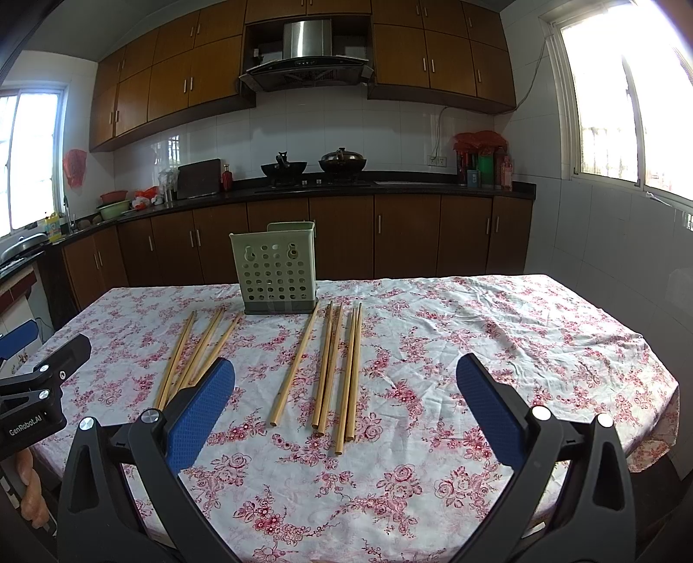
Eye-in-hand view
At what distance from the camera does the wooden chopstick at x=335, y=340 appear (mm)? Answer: 362
